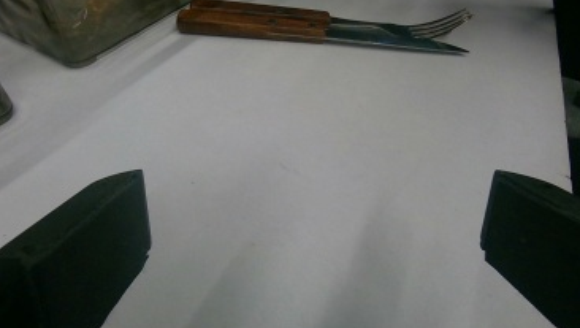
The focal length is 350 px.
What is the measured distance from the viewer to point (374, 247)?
145 mm

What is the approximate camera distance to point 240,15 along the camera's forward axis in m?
0.230

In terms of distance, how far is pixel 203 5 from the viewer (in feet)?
0.754

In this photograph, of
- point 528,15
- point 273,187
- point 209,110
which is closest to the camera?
point 273,187

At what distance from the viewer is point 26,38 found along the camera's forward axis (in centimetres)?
19.0

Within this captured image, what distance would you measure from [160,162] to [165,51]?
0.089 metres

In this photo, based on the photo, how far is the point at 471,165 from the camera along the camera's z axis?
183 millimetres

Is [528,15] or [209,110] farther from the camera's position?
[528,15]

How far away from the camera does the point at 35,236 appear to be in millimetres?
59

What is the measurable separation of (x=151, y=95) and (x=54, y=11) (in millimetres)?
59

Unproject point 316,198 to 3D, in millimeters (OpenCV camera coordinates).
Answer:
(12, 16, 157)

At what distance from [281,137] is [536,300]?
4.99 inches

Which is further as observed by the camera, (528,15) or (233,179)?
(528,15)

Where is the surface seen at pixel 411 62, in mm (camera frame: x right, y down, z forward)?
(84, -70, 237)

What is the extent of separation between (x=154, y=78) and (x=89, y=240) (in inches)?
5.83

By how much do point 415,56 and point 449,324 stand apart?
7.12 inches

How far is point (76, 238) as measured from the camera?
0.063 metres

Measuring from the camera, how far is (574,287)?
0.211ft

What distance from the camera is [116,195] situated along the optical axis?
0.074m

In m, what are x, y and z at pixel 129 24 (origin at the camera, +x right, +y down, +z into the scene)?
(-0.098, -0.085, 0.206)

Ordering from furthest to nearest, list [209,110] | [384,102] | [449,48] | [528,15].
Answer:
1. [528,15]
2. [449,48]
3. [384,102]
4. [209,110]

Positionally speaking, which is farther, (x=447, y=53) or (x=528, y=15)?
(x=528, y=15)

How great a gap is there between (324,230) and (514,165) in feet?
0.385
